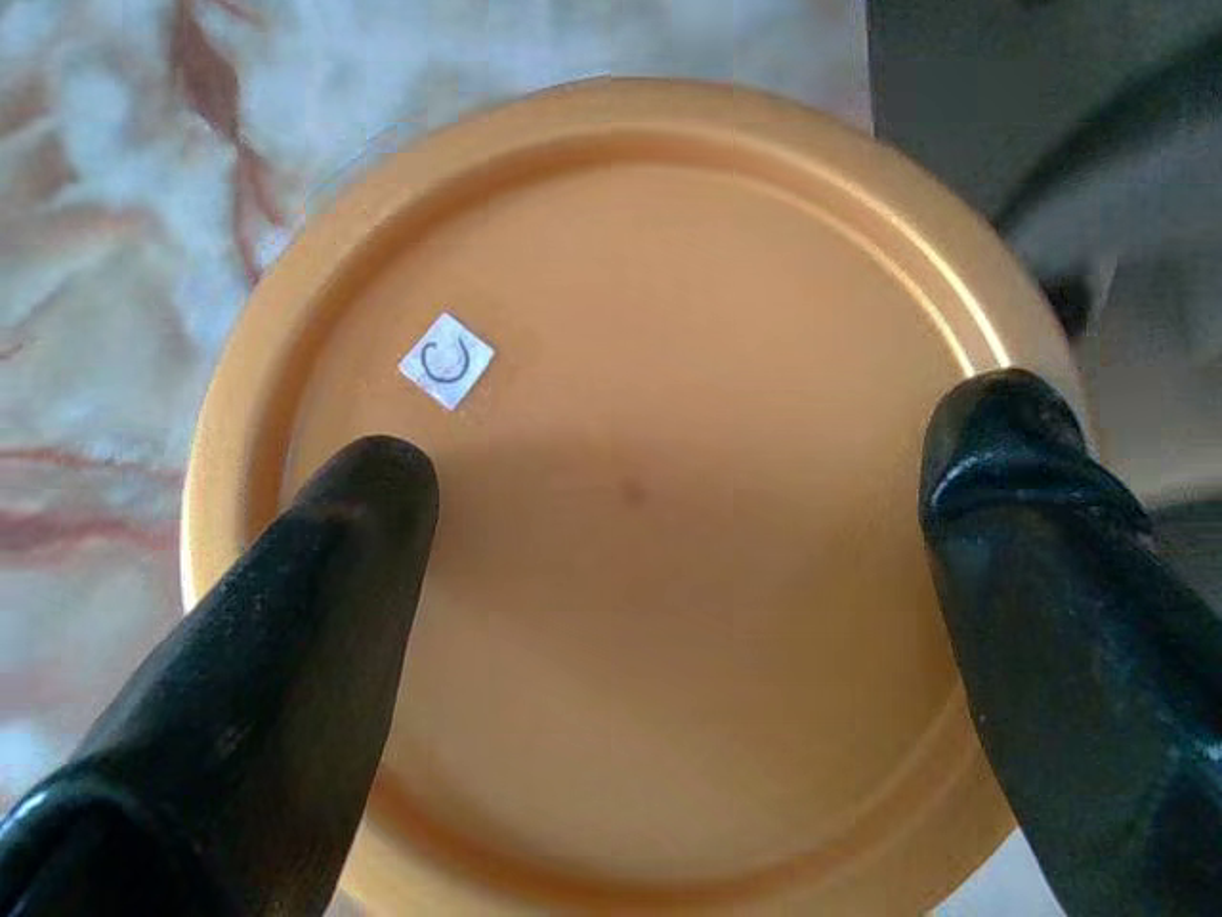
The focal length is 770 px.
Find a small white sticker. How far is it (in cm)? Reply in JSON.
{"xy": [443, 362], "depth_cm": 11.2}
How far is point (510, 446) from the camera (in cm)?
11.0
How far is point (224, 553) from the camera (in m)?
0.102
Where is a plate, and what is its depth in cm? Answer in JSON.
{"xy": [650, 287], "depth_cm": 11.4}
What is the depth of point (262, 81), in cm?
19.5
